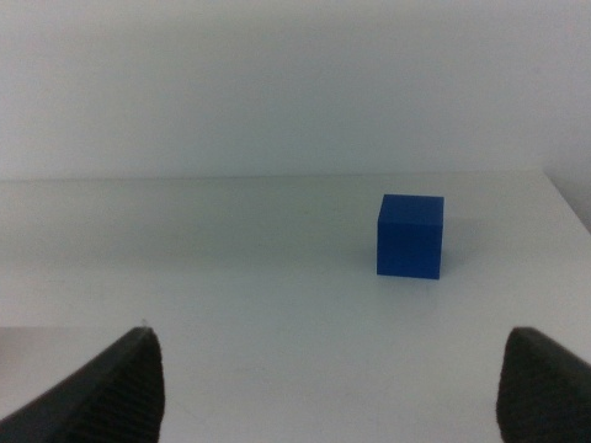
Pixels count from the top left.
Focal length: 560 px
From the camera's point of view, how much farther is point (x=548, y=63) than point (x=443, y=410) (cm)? 24.3
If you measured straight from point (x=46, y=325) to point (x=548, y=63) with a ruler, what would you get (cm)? 52.9
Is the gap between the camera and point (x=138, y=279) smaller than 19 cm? No.
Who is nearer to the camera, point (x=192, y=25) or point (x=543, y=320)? point (x=543, y=320)
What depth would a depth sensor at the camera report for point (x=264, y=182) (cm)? 63.6
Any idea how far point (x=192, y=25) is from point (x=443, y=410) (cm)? 45.2
